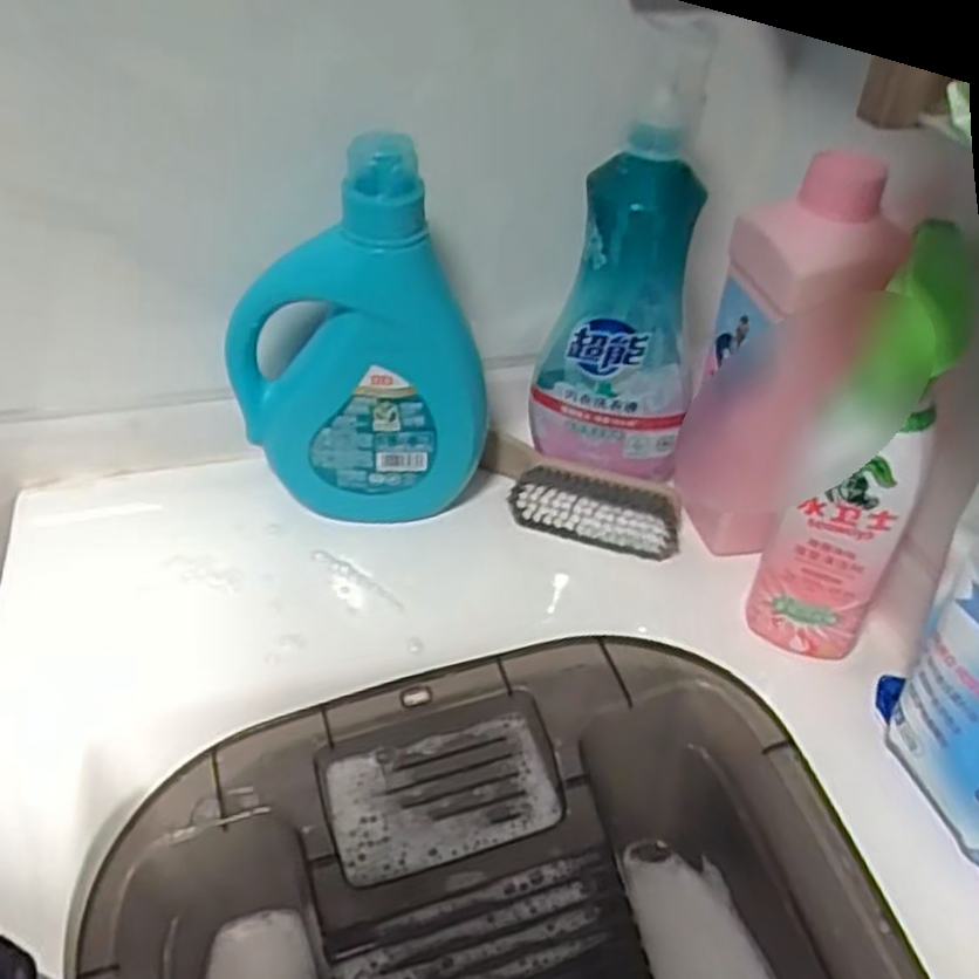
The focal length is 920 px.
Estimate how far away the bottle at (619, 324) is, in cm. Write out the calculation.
Edge pixels: (674, 129), (591, 466)
Real size ≈ 21.1 cm
Size in pixels = √((674 - 591)² + (466 - 129)²) = 347 px
Depth = focal length · real size / size in pixels = 920 · 21.1 / 347 = 55.9 cm
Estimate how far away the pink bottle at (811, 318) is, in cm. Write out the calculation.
Edge pixels: (883, 161), (701, 538)
Real size ≈ 24.6 cm
Size in pixels = √((883 - 701)² + (538 - 161)²) = 419 px
Depth = focal length · real size / size in pixels = 920 · 24.6 / 419 = 54.0 cm
